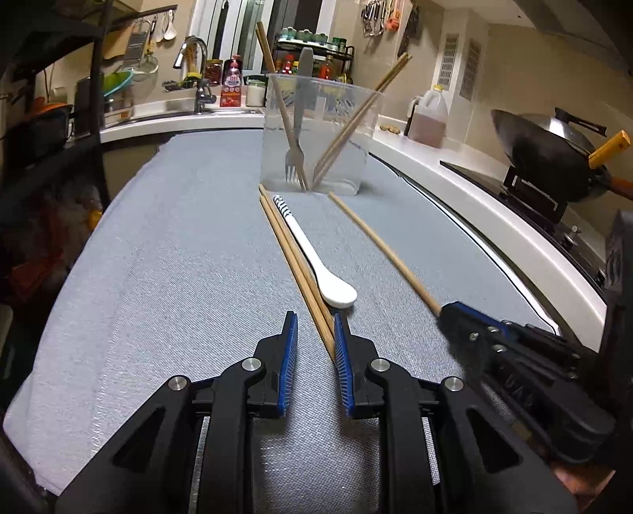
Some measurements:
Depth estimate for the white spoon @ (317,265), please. around 7.5 inches
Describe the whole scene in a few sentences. Black gripper jaws with blue inner pads reach over a grey-covered surface in a kitchen, where loose chopsticks and a white spoon lie near a clear container holding a fork and more chopsticks. A white counter curves around behind, with a tap, bottles and a small rack of jars. On the right, a black wok sits on a stove, and dark shelving stands on the left.
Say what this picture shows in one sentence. A robot gripper faces a grey-covered kitchen surface with chopsticks, a white spoon and a clear container holding utensils.
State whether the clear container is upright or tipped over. Upright
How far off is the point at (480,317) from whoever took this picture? around 5.2 inches
